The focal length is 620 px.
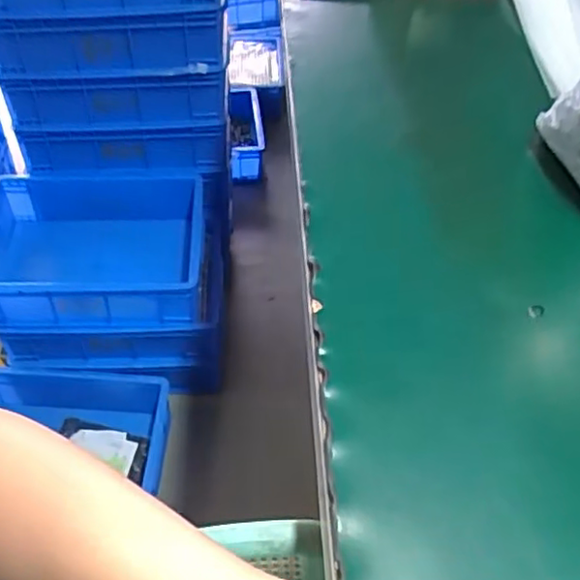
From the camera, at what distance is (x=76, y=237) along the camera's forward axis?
1210mm

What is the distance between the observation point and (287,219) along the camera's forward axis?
5.060ft

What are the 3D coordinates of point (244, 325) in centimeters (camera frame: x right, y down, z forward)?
(-10.7, 7.7, 133.2)

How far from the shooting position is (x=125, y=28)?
3.256ft

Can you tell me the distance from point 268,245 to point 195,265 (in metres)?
0.463

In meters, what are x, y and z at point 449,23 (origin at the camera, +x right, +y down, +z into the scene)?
(0.159, -0.277, 0.689)

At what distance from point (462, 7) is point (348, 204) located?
0.878ft

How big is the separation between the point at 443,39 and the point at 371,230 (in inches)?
9.19

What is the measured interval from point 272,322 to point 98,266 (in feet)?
1.284

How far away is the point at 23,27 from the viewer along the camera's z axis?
97.8 cm

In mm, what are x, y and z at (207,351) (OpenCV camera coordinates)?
(-158, 113, 1125)

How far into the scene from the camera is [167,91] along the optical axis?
1081 millimetres

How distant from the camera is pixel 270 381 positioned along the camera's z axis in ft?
4.120

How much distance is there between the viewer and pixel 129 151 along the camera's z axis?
1.148 metres

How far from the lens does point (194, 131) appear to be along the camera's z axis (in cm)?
114.6

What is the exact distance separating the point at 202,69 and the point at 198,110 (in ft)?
0.266

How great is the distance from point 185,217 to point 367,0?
620 mm

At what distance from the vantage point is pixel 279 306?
1.366 meters
